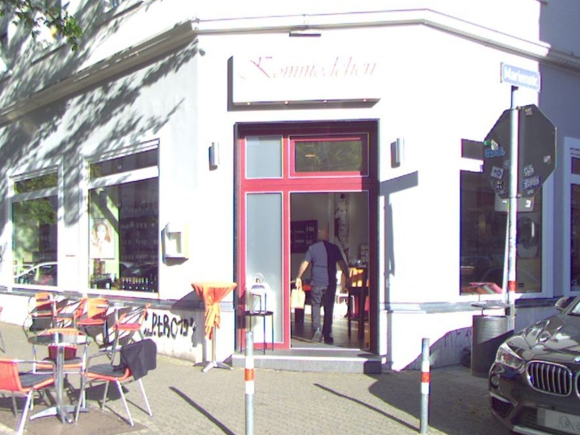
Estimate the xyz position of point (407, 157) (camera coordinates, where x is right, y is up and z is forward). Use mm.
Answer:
(1511, 751, 8931)

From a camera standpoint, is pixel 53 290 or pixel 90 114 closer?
pixel 90 114

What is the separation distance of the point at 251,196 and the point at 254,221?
353 mm

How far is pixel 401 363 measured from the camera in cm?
879

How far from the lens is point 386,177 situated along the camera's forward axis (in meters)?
8.97

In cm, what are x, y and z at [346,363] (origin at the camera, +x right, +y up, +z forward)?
(72, -182, 852)

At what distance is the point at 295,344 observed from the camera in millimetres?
9449

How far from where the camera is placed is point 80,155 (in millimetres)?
11560

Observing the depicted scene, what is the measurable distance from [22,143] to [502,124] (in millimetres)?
9983

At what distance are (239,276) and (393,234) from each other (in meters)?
2.18

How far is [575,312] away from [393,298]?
2.98m

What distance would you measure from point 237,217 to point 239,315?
4.39ft

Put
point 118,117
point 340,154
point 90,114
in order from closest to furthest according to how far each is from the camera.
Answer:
point 118,117 → point 90,114 → point 340,154

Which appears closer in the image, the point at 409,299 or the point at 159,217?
the point at 409,299

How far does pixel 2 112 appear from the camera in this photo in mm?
13867

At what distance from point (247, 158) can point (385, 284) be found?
2.55 metres

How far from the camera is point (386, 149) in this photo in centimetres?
900

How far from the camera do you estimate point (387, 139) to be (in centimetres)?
898

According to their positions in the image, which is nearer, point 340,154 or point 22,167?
point 340,154

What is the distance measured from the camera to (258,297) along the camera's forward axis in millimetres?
9165

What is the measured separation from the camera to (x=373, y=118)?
930 cm

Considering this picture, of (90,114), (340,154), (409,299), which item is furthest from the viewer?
(340,154)

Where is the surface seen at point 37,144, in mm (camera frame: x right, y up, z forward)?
(-5078, 1428, 12841)
